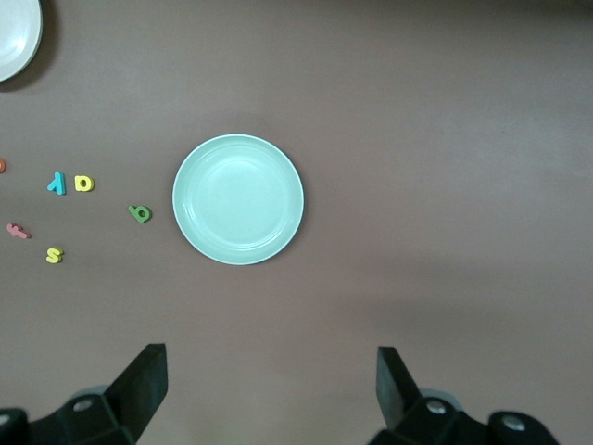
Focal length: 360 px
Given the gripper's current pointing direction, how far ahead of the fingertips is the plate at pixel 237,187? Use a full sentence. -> The gripper's remaining advance to be level with the plate at pixel 237,187 is 408 mm.
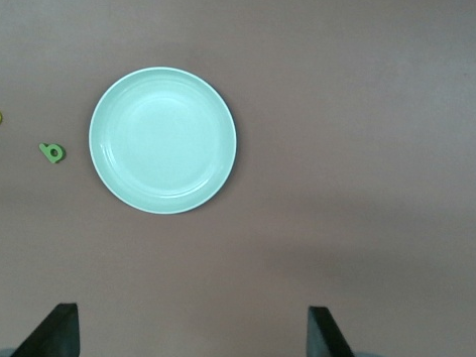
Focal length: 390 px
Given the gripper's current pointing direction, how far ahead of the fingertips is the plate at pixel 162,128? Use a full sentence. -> The gripper's remaining advance to be level with the plate at pixel 162,128 is 391 mm.
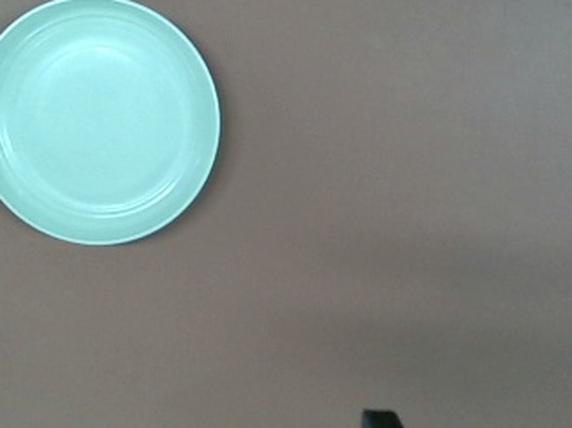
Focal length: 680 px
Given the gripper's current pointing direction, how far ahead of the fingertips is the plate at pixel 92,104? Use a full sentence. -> The gripper's remaining advance to be level with the plate at pixel 92,104 is 408 mm.
